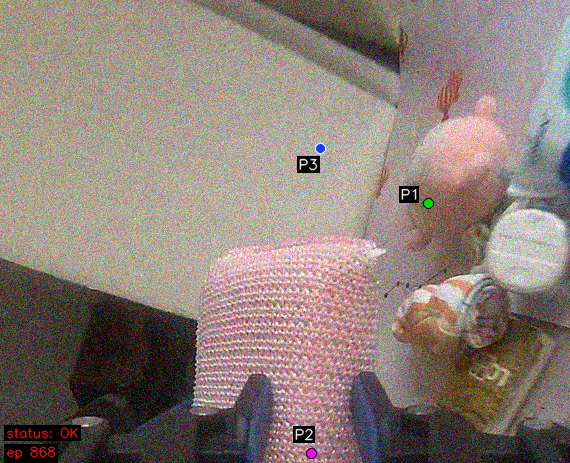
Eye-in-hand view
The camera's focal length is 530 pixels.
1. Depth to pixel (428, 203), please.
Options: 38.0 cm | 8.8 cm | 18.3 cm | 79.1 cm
38.0 cm
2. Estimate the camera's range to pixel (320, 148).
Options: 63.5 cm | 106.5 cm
63.5 cm
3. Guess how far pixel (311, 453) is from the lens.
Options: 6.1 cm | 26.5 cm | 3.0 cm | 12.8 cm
12.8 cm
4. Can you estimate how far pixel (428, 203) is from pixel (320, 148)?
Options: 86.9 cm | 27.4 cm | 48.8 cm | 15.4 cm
27.4 cm
